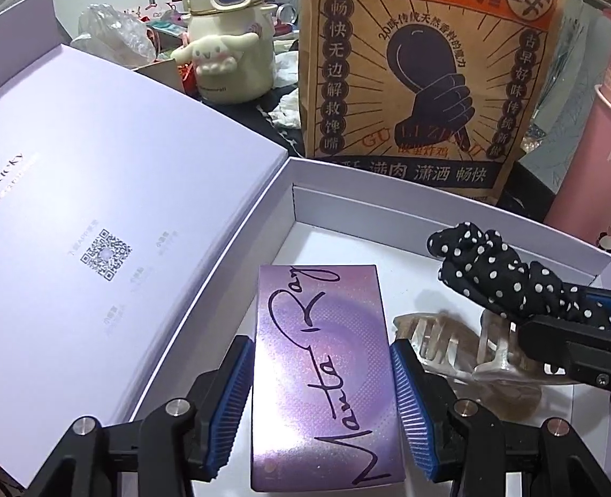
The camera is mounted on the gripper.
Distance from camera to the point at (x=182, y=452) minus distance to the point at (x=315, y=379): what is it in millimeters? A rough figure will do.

-42 mm

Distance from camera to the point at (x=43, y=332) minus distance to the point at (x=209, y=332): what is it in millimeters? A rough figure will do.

-51 mm

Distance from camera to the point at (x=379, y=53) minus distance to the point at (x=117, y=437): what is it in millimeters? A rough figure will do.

83 mm

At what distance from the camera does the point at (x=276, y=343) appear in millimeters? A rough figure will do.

113 mm

